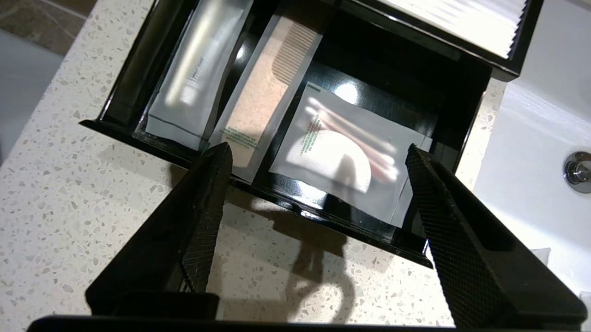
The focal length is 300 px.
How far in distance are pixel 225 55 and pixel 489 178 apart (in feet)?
1.169

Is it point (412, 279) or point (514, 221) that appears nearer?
point (412, 279)

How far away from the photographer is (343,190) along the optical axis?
215mm

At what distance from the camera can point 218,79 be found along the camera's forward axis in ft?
0.656

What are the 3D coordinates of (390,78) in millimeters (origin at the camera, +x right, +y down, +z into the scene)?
(69, -66, 217)

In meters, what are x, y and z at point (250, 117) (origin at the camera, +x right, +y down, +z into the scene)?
(-0.031, -0.035, 0.207)

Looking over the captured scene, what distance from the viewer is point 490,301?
0.066m

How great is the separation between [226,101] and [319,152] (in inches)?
2.89

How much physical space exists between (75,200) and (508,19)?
0.295 m

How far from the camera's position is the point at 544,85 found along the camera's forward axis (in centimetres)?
37.6

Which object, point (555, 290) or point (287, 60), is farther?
point (287, 60)

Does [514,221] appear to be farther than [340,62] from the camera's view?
Yes

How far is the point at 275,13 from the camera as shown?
0.208 m

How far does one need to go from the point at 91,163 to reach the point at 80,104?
43 mm

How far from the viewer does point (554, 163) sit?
1.301ft

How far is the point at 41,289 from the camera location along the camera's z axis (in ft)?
0.638

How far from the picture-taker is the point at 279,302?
208 millimetres

